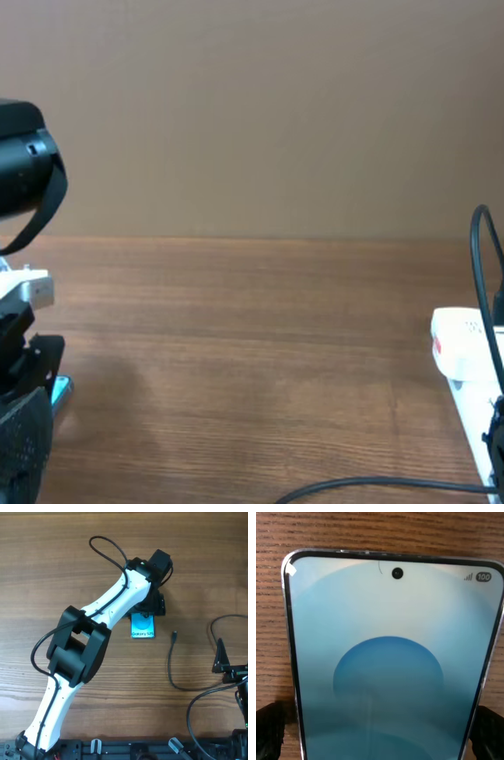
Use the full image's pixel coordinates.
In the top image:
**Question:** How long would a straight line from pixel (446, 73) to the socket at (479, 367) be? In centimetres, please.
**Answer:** 36.8 cm

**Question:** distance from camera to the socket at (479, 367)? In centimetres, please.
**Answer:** 32.1 cm

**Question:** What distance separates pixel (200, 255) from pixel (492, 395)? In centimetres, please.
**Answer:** 38.5 cm

